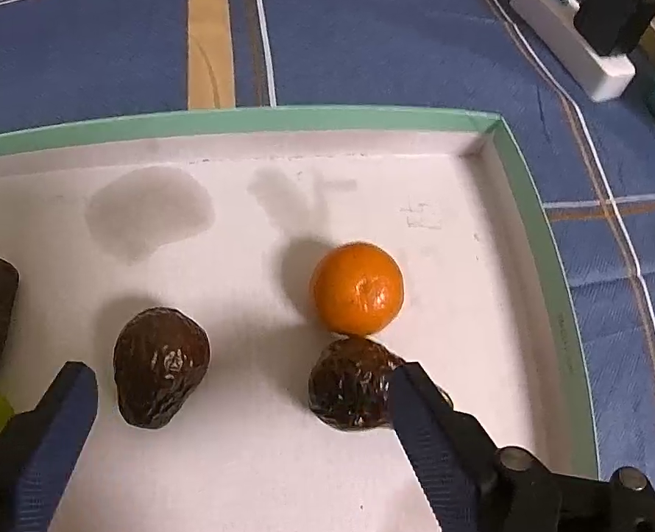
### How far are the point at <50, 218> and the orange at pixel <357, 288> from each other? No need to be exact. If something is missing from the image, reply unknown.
approx 144 mm

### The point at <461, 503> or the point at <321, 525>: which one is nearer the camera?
Looks like the point at <461, 503>.

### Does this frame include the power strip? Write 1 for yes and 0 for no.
1

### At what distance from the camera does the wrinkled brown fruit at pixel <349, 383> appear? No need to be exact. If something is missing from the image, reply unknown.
It's roughly 146 mm from the lens.

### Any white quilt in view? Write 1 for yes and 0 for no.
0

